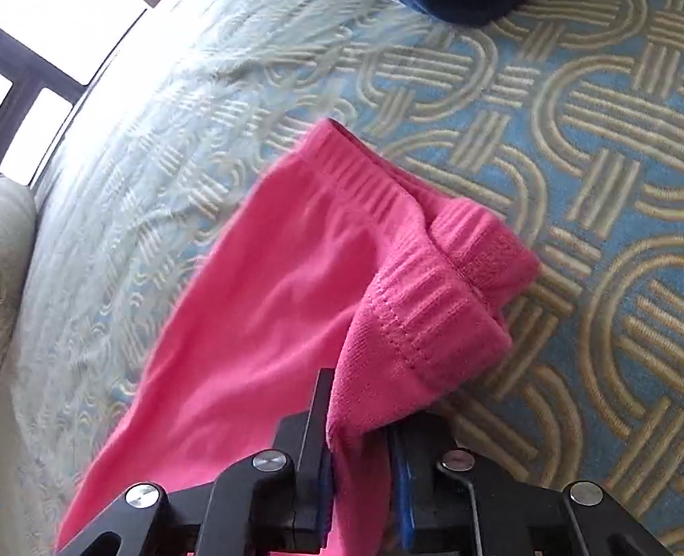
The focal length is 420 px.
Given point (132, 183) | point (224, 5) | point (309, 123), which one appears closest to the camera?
point (309, 123)

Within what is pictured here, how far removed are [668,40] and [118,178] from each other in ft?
1.894

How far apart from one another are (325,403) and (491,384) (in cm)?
5.8

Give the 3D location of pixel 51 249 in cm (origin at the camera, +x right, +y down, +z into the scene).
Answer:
(-55.2, -5.1, 65.2)

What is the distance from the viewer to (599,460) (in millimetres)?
97

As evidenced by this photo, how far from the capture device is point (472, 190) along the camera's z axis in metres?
0.158

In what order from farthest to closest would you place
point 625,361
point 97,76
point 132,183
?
point 97,76 → point 132,183 → point 625,361

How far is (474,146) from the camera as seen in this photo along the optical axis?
0.540 feet

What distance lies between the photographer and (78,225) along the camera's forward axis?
0.558 metres

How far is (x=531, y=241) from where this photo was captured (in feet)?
0.442

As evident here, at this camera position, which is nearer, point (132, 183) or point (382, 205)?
point (382, 205)

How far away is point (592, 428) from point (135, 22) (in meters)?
2.895

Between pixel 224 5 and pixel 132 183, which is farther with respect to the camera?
pixel 224 5

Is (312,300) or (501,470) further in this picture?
(312,300)

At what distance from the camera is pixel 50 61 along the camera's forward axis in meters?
1.812

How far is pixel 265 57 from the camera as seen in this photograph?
335 mm

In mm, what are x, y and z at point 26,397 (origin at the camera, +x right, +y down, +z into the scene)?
(-498, 189, 498)

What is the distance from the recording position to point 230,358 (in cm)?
19.4

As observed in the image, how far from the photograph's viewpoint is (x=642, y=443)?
0.296 ft

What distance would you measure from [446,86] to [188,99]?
350 millimetres

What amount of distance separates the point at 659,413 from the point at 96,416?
387mm

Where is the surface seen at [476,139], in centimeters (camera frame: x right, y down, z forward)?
(5.7, -5.9, 16.5)

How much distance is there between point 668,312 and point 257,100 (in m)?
0.311
